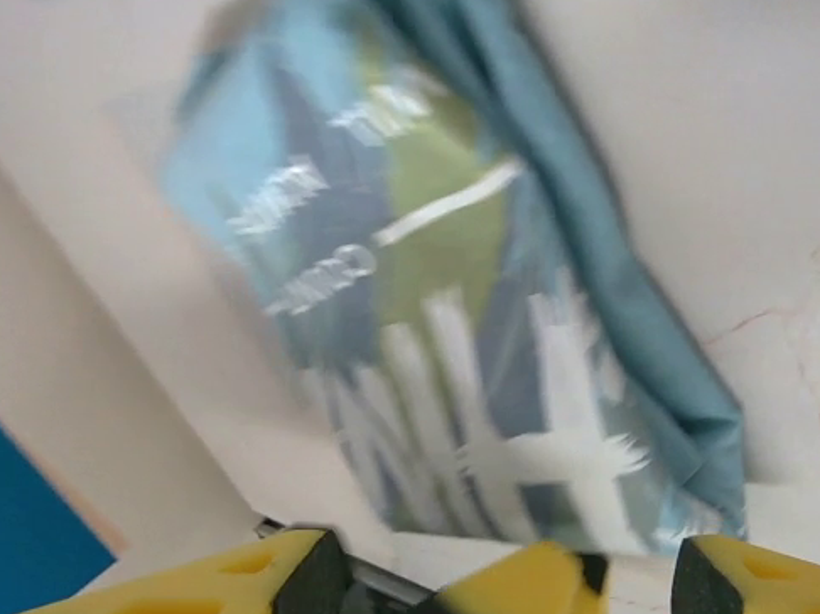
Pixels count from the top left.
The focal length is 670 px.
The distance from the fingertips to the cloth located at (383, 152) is 12.4 cm.
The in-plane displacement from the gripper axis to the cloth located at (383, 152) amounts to 3.4 cm left and 3.3 cm up.
